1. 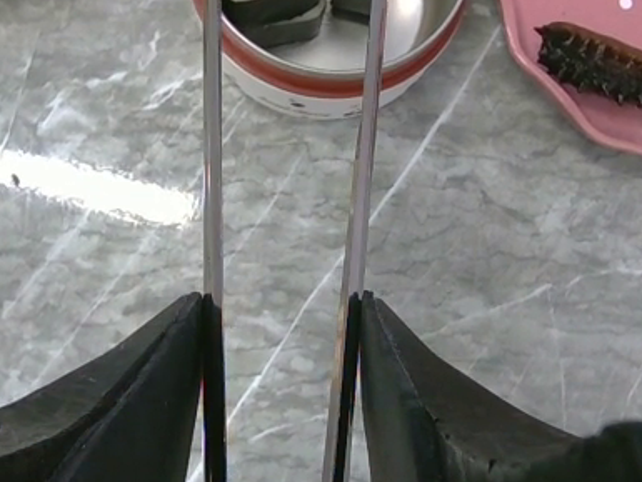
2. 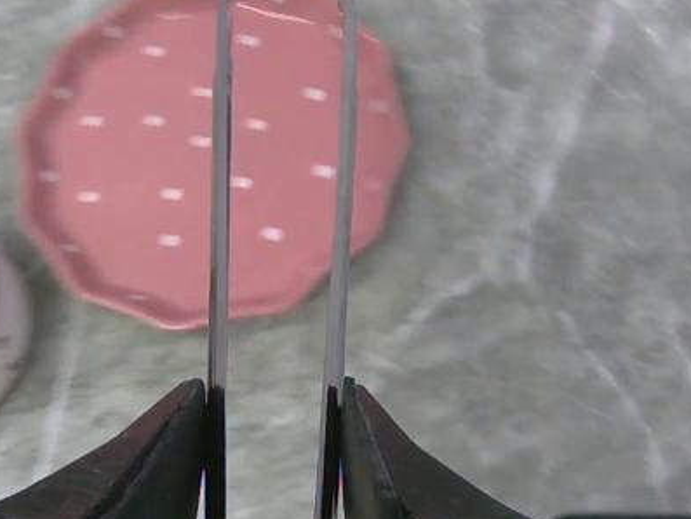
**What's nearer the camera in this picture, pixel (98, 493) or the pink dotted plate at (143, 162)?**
Pixel (98, 493)

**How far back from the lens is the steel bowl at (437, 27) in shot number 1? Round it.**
11 inches

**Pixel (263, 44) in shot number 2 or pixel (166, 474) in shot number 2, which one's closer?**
Pixel (166, 474) in shot number 2

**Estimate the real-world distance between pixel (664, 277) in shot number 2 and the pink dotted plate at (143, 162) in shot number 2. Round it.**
10 inches

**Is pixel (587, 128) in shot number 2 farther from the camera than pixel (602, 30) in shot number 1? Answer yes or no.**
Yes

